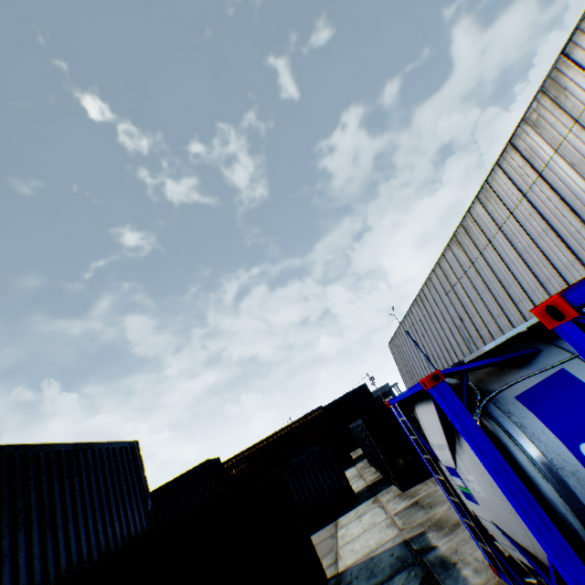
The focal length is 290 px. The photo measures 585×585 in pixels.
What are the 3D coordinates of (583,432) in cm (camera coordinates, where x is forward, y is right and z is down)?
(318, 316, 152)

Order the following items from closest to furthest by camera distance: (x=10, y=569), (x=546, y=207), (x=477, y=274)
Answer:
(x=10, y=569), (x=546, y=207), (x=477, y=274)

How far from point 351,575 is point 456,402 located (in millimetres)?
7193

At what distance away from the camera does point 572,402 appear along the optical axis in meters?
3.35

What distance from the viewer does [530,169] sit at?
621 inches

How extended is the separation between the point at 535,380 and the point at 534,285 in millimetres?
18506

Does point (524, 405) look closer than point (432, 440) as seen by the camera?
Yes

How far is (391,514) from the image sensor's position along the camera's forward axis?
392 inches

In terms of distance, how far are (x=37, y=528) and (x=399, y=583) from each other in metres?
7.52

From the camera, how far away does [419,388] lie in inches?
156

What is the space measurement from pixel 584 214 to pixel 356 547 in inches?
678

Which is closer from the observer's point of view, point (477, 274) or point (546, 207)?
point (546, 207)

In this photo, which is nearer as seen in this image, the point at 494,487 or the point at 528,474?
the point at 528,474

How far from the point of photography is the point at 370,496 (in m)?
13.5

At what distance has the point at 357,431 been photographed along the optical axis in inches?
728

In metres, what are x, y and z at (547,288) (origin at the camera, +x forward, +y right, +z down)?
(16.98, 14.78, -0.24)

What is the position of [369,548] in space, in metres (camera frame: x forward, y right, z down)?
(8.35, 2.21, 7.32)

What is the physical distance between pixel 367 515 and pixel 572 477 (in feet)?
34.5

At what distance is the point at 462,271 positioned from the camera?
24469 mm

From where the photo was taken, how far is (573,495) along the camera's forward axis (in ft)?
9.70

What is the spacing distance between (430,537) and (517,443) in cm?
580

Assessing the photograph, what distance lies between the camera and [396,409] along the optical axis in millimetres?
5891

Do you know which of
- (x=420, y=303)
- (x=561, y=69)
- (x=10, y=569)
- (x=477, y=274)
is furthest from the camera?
(x=420, y=303)
